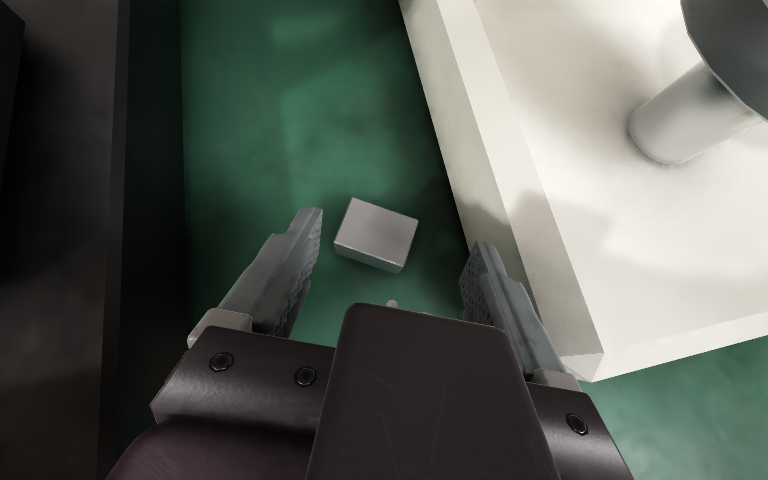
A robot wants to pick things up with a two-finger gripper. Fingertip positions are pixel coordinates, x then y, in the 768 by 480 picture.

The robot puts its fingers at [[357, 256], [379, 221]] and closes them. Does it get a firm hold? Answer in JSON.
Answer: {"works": false, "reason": "too_narrow"}

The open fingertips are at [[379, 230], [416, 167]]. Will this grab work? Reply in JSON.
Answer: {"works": false, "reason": "finger_hits_object"}

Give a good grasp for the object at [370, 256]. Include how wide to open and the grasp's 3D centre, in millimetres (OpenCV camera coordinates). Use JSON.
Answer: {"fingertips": [[361, 277], [386, 206]], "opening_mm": 59, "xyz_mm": [-7, 0, 226]}

